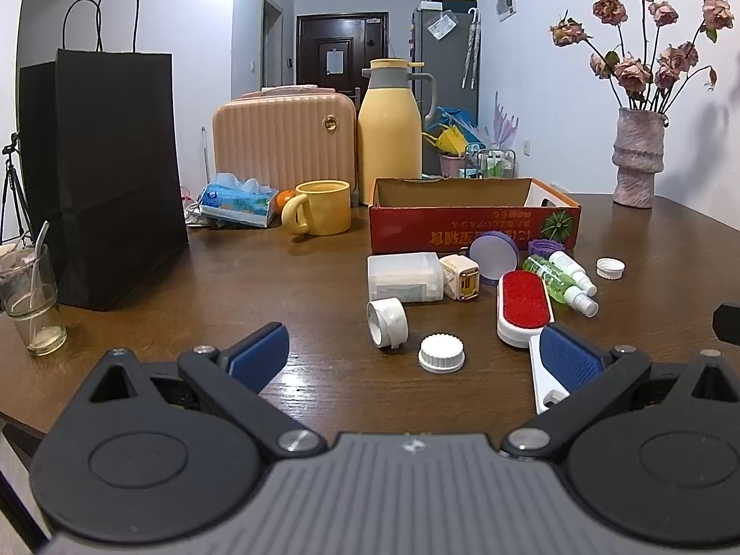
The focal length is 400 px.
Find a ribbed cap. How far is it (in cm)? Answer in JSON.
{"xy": [441, 353], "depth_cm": 32.7}
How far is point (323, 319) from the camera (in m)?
0.404
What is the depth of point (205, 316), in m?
0.394
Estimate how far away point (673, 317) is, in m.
0.390
